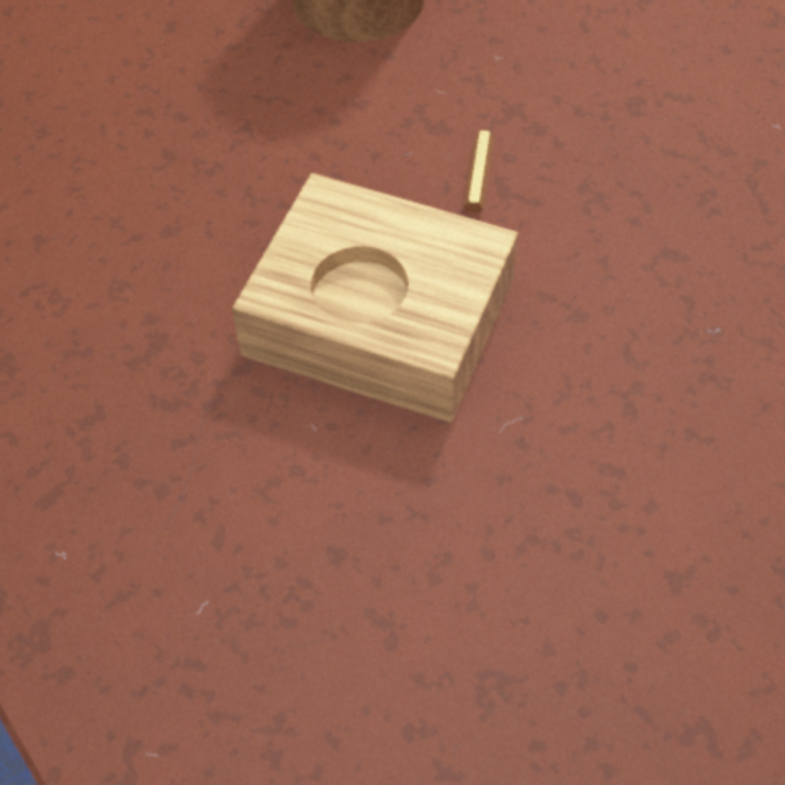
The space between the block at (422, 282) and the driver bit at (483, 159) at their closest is 2.2 centimetres.
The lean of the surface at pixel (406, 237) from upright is 90°.
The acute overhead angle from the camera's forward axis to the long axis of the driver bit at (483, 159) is 10°.
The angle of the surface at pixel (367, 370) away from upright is 0°.
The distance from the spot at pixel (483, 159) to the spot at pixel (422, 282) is 7.5 centimetres.
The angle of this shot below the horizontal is 56°.
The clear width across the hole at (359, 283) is 3.0 centimetres.
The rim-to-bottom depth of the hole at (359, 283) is 0.8 centimetres.
